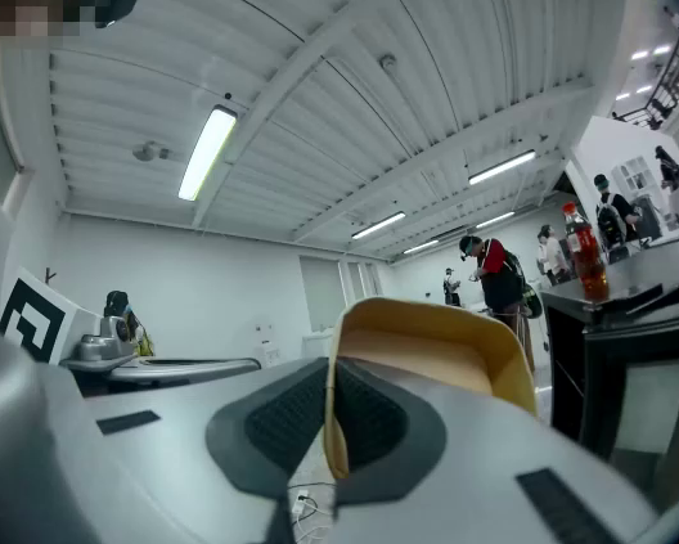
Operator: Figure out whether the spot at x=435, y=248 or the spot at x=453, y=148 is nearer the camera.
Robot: The spot at x=453, y=148
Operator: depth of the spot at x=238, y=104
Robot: 1.21 meters
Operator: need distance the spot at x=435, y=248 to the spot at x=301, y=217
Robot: 4.57 meters
